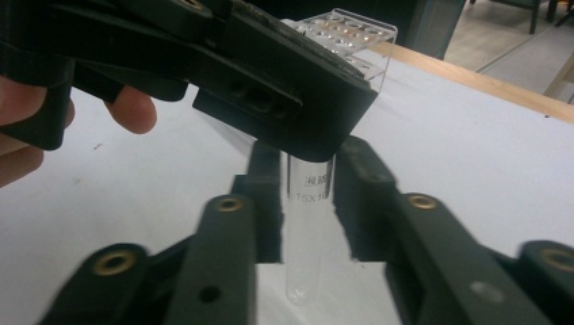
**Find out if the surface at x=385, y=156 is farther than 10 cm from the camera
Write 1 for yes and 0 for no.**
1

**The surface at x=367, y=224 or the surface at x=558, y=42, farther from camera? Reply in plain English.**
The surface at x=558, y=42 is further away.

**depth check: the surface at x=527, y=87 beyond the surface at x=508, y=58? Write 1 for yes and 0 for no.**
0

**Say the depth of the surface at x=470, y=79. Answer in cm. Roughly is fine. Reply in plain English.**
I'd estimate 41 cm.

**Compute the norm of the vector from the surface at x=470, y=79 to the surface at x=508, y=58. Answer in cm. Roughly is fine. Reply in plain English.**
Roughly 226 cm.

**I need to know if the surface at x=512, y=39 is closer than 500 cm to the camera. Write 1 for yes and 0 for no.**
1

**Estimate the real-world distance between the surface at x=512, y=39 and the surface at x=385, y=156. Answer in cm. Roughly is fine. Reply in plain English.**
It's about 294 cm.

